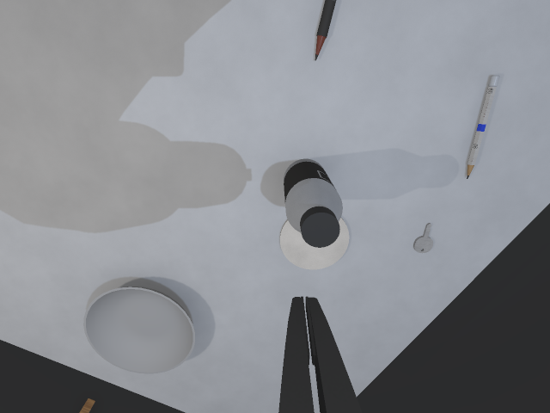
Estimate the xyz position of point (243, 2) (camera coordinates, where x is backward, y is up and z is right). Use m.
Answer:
(-0.297, 0.202, -0.031)

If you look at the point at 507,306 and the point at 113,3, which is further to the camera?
the point at 507,306

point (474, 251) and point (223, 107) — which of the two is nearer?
point (223, 107)

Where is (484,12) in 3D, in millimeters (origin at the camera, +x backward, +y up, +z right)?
(-299, 193, 209)

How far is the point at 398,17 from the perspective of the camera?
30.1 centimetres

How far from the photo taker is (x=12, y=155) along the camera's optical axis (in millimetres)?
354

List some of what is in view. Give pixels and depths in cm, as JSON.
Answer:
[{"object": "pencil", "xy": [482, 122], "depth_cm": 33.0}, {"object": "bottle", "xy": [312, 203], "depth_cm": 24.5}, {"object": "pen", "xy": [324, 24], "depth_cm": 29.4}, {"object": "bowl", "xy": [139, 329], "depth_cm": 44.2}, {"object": "key", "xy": [424, 241], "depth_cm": 38.7}, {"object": "coaster", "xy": [309, 254], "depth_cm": 39.5}]

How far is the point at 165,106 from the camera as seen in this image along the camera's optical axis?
33.3 cm

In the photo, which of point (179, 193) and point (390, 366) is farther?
point (390, 366)

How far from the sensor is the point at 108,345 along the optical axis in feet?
1.42

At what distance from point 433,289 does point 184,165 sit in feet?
1.22

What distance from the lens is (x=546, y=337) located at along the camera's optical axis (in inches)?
53.79

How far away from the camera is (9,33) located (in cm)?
30.9

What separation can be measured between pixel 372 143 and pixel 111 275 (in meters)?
0.38

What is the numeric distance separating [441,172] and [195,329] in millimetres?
397

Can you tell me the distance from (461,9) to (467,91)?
0.260ft

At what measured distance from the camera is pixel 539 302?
129.6 centimetres

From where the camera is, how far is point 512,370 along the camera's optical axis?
4.724 ft
